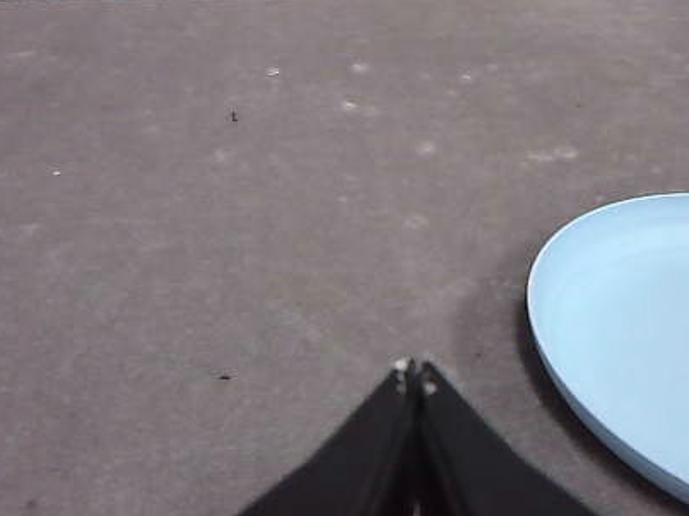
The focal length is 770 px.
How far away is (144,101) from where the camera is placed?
0.534 meters

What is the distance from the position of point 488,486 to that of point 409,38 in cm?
59.7

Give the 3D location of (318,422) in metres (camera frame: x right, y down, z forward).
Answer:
(-0.009, 0.060, 0.287)

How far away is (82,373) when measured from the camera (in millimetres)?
313

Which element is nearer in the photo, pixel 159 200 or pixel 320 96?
pixel 159 200

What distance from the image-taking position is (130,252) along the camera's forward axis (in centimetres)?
38.3

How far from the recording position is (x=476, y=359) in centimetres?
31.4

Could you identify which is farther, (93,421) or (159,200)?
(159,200)

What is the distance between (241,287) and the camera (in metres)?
0.357

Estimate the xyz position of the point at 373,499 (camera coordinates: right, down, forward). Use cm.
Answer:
(0.3, 2.7, 8.8)

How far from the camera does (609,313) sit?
32.9 centimetres

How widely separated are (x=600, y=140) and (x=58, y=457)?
36.0cm

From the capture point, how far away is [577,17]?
2.270 feet

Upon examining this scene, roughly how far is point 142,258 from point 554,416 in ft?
0.670

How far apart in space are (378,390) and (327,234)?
0.276 m

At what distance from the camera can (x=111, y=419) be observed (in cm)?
29.2

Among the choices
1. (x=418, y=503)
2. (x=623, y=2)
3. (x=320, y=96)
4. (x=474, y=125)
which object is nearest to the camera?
(x=418, y=503)

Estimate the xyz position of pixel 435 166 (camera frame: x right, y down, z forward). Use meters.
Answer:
(0.054, -0.054, 0.456)

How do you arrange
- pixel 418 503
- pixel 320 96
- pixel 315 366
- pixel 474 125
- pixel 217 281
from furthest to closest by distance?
pixel 320 96, pixel 474 125, pixel 217 281, pixel 315 366, pixel 418 503

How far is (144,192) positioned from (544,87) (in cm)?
29.6

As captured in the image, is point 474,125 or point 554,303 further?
point 474,125

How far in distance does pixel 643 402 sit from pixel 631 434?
0.019 meters

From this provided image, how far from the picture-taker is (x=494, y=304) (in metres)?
0.344
